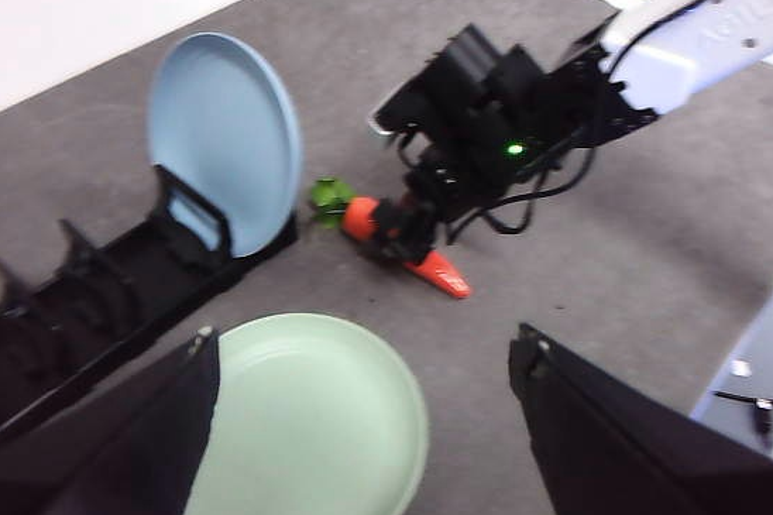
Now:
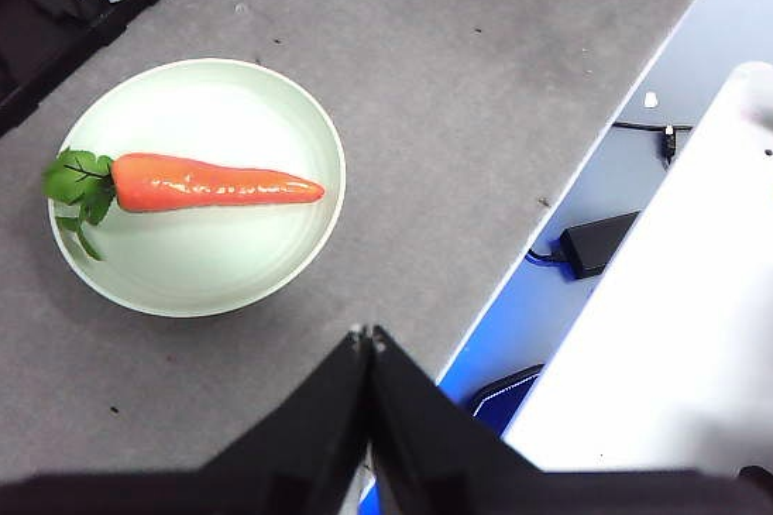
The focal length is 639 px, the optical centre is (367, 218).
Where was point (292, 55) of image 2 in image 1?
[384, 314]
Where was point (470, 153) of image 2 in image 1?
hidden
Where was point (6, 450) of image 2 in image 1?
out of view
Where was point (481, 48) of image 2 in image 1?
[562, 324]
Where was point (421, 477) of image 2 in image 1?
on the gripper
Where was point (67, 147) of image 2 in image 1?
hidden
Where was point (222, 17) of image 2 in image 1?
[325, 275]
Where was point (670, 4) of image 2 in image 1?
[748, 299]
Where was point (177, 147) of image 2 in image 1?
[270, 393]
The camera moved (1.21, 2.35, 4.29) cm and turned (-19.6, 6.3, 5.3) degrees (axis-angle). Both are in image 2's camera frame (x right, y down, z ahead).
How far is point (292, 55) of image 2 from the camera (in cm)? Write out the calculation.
Same point in image 1: (384, 314)
Lens distortion: small
With the camera's turn undone = (384, 314) rotated by (19.6, -6.3, -5.3) degrees = (311, 95)
Shift in y = 95 - 55 = 40 px
Pixels from centre = 95 - 218 = -123 px
Depth = (focal length * move down - pixels from centre * move ahead) / shift = (639 * 2.35 - (-123) * 4.29) / 40 = (1501.65 - (-527.67)) / 40 = 2029.32 / 40 = 50.7 cm
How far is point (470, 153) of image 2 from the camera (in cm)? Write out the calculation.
Same point in image 1: hidden, so can't triangulate
Depth by eye ≈ 48.0 cm
